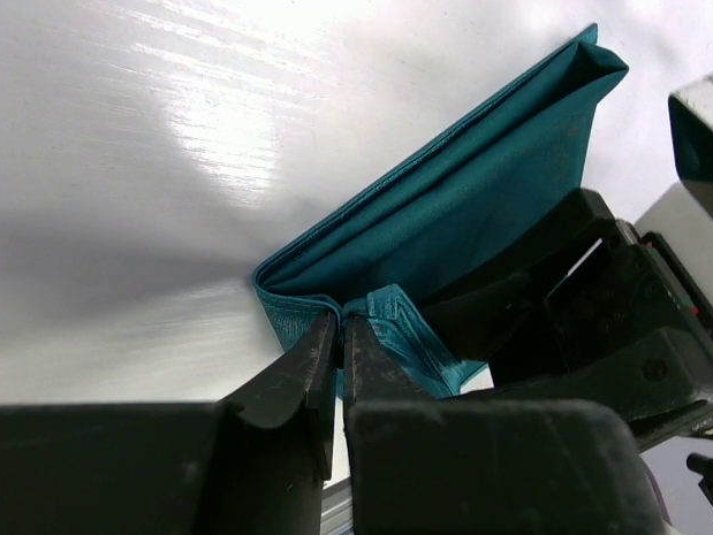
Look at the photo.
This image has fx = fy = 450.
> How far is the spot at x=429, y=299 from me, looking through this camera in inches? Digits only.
7.8
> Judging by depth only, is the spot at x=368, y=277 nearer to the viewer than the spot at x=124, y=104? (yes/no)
No
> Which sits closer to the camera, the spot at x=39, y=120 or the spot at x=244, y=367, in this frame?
spot at x=39, y=120
